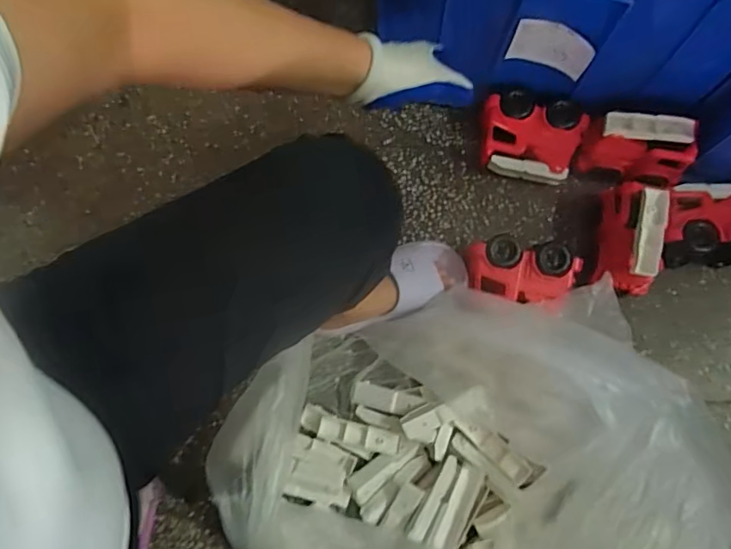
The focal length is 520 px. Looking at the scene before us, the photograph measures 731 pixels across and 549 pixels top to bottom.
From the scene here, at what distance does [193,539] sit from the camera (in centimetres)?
72.0

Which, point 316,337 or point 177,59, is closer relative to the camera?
point 177,59

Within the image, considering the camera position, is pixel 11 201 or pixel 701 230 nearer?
pixel 701 230

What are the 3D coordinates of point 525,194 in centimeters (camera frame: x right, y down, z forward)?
(25.6, -12.8, 82.8)

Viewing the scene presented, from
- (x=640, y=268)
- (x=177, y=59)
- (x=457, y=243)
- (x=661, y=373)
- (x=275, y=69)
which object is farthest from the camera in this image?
(x=457, y=243)

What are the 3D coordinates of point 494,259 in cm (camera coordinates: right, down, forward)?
(17.8, -2.1, 71.2)

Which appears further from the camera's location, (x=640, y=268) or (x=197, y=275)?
(x=640, y=268)

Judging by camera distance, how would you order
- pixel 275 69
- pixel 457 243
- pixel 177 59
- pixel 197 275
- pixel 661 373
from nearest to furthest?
pixel 177 59
pixel 275 69
pixel 197 275
pixel 661 373
pixel 457 243

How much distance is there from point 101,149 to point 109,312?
537 millimetres

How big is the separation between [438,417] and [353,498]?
0.556 feet

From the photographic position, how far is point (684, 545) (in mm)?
509

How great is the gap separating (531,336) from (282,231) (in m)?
0.341

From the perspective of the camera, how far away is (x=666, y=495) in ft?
1.682

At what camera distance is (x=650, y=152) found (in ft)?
2.445

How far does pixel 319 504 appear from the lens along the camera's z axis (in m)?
0.704

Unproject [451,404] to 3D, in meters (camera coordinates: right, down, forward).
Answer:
(0.113, 0.169, 0.674)

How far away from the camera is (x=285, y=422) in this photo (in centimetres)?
68.4

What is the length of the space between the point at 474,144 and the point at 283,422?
0.526 meters

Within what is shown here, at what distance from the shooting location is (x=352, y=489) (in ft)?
2.319

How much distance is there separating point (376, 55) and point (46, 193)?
26.69 inches

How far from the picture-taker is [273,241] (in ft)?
1.555

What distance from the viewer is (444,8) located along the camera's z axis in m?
0.639

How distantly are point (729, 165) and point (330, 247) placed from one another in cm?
62.2
